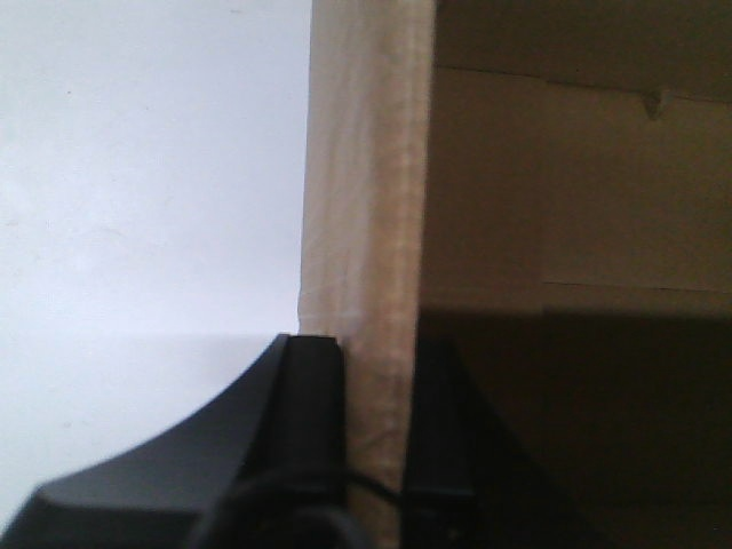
Input: Work out how far pixel (x=479, y=438) is from the camera's viewpoint.
Output: 0.084 meters
Input: Work out how far pixel (x=370, y=259) is from the camera's viewpoint.
Output: 0.091 meters
Input: Work out how far pixel (x=519, y=223) is from the camera's viewpoint.
Output: 0.359 meters
Input: Work out how far pixel (x=200, y=395) is from the camera's viewpoint.
Output: 0.367 meters
Input: Work out how far pixel (x=144, y=378) is from the camera's viewpoint.
Output: 0.363 meters
Input: Work out how far pixel (x=399, y=269) is from the camera's viewpoint.
Output: 0.085 meters
